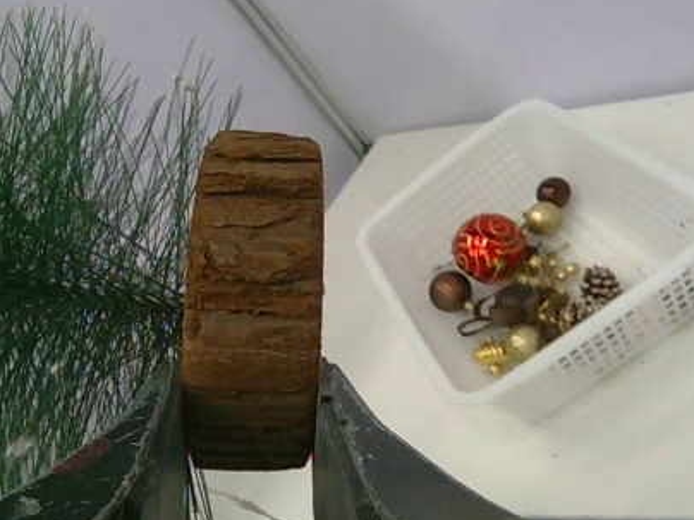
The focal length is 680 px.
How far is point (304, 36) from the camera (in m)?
1.091
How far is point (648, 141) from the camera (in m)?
0.747
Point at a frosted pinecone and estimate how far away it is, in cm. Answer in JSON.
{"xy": [600, 285], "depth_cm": 62.0}
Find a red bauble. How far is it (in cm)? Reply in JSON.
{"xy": [488, 246], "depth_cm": 70.7}
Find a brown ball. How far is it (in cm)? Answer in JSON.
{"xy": [450, 289], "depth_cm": 73.9}
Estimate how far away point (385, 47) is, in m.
1.004
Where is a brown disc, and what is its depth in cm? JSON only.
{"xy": [251, 333], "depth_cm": 12.3}
